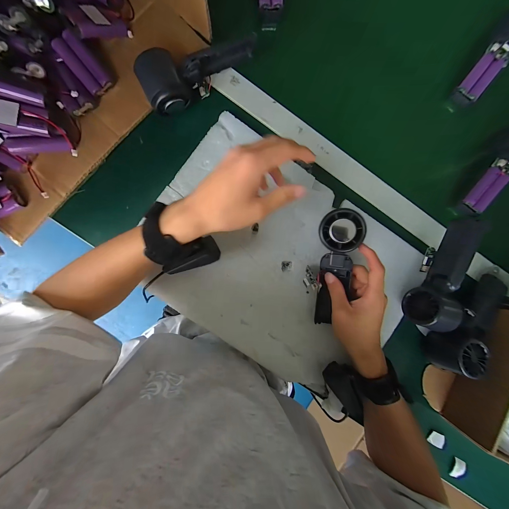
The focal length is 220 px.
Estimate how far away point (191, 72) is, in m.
0.268
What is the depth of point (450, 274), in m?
0.290
